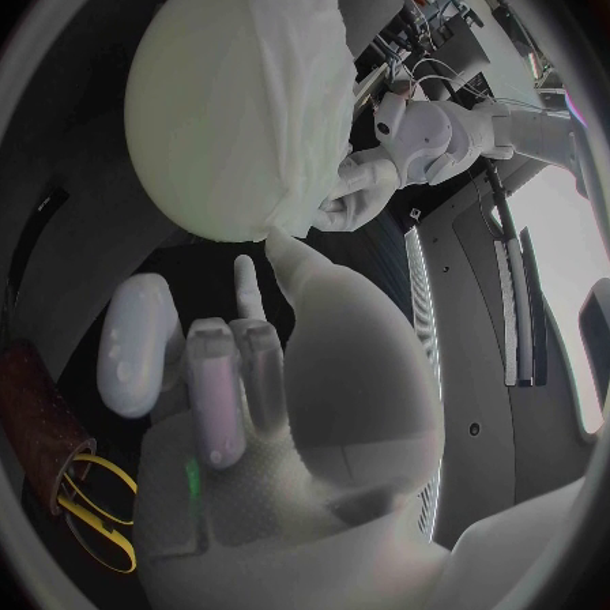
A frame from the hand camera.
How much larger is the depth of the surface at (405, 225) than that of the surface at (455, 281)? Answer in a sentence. I'd say 1.03 meters.
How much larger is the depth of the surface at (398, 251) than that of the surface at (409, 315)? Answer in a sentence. I'd say 0.37 meters.
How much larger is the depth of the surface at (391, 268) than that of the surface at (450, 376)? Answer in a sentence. I'd say 0.49 meters.
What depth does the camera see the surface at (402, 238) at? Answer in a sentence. Its depth is about 2.39 meters.
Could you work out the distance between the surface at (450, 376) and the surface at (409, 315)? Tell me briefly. 0.62 meters
